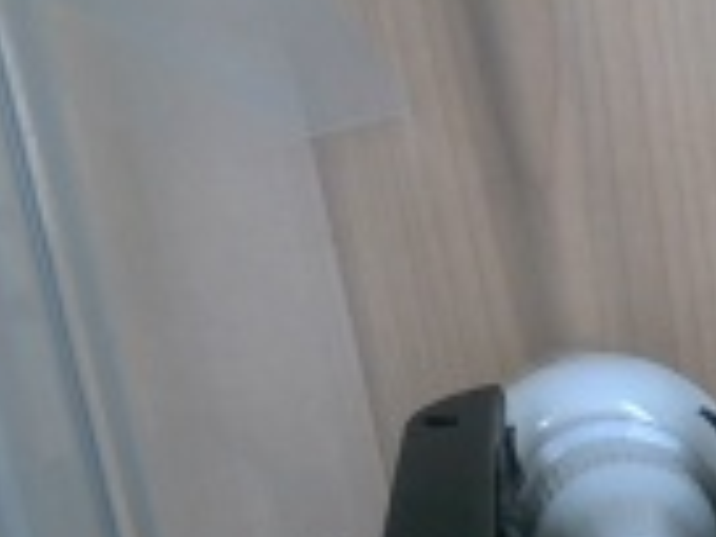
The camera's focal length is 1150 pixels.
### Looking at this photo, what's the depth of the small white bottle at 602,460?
About 9.3 cm.

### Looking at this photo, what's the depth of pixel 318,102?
About 17.5 cm.

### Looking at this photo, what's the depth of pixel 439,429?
About 9.9 cm.

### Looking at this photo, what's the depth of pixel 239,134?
About 17.7 cm.

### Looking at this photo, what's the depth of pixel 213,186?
About 17.8 cm.

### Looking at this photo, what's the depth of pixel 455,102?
About 17.1 cm.

